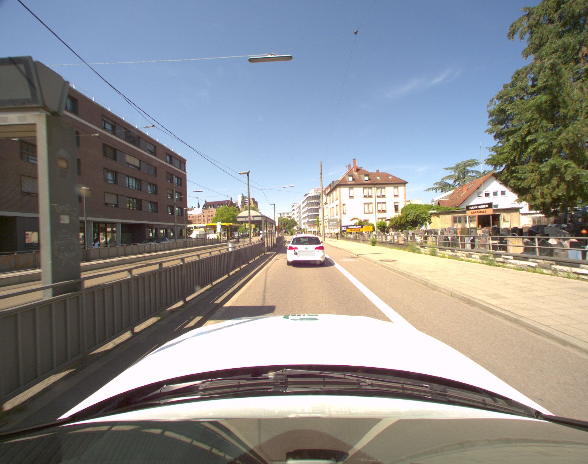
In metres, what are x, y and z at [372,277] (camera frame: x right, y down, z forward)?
(2.47, 1.53, 7.30)

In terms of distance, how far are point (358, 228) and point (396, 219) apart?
19.1 ft

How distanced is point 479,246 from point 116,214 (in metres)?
36.1

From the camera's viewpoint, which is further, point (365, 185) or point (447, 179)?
point (447, 179)

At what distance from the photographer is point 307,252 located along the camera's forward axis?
9.06m

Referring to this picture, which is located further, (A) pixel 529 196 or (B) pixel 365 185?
(B) pixel 365 185

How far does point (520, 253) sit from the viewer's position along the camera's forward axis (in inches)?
283

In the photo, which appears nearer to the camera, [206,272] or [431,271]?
[206,272]

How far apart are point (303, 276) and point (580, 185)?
10.1 m

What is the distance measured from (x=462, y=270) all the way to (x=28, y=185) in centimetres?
3161

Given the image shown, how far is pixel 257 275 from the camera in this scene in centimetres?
785

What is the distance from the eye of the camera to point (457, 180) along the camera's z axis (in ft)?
258

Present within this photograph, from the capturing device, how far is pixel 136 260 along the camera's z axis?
15.4m

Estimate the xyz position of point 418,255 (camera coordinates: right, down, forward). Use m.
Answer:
(6.20, 1.27, 11.31)

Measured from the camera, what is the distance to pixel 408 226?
33.7 m

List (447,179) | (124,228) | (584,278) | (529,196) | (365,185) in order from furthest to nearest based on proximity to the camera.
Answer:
(447,179) > (365,185) > (124,228) > (529,196) > (584,278)

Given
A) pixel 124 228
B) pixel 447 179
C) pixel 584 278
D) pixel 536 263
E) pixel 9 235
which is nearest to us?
pixel 584 278

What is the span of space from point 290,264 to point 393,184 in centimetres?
4565

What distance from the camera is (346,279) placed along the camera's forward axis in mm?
7065

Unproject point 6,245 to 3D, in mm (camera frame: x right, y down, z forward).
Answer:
(-24235, 1207, 18255)

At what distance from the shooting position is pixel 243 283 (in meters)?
6.55

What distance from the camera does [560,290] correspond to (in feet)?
15.3

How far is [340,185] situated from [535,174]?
131 ft
